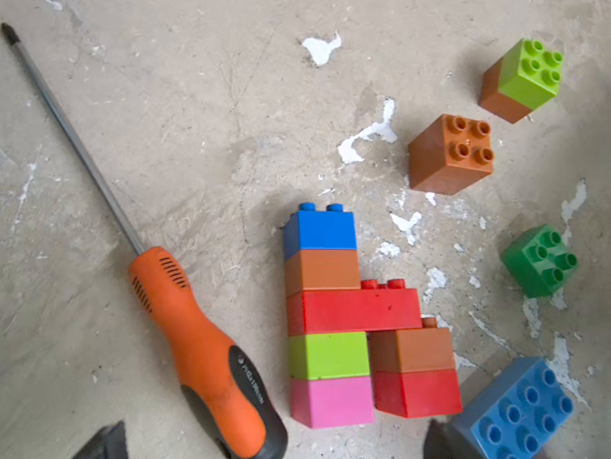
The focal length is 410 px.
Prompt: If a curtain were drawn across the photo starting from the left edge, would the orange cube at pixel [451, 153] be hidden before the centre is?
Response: No

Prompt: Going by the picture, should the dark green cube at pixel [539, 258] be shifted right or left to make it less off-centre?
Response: Left

